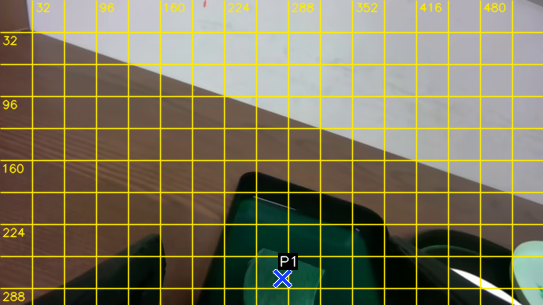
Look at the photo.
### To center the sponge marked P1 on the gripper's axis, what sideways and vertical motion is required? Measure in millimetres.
Right by 9 millimeters and down by 137 millimeters.

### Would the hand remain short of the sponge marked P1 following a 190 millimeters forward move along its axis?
No.

